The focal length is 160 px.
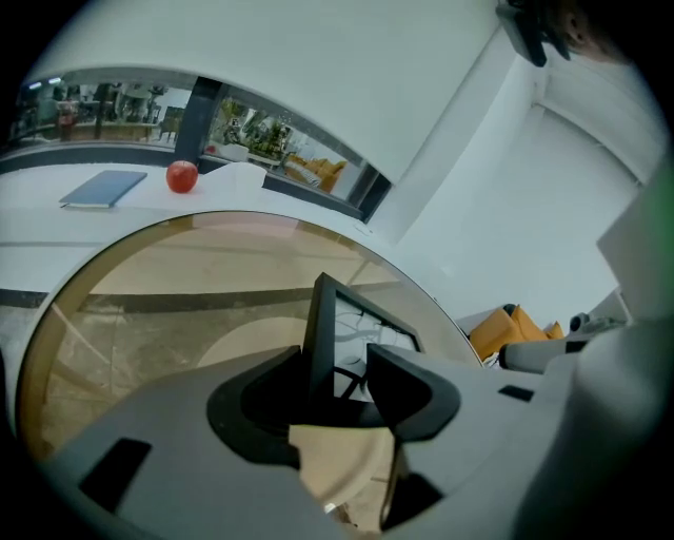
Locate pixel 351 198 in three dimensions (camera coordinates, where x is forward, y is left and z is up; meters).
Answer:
(1.004, -0.093, 0.481)

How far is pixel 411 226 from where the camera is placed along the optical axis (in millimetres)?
759

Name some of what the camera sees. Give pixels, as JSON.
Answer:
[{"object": "red apple", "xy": [182, 177]}, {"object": "blue book", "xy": [103, 189]}]

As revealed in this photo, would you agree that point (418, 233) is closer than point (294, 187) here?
No

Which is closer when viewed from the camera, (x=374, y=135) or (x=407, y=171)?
(x=374, y=135)

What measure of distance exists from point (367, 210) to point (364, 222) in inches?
2.87

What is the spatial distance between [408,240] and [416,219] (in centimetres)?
14.2

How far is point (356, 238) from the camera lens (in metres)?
0.636

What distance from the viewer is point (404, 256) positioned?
986 mm

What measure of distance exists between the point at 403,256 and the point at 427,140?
27.11 inches

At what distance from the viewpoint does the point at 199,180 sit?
0.265m

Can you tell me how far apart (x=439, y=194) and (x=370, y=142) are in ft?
1.450

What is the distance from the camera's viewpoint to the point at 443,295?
1488 millimetres

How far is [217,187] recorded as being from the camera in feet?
0.977

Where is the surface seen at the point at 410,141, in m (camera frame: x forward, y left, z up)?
(0.597, -0.347, 0.616)

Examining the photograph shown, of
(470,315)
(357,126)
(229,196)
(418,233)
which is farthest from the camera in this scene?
(470,315)

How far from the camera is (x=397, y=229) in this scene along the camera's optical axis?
814 mm

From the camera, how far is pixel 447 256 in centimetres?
144.7
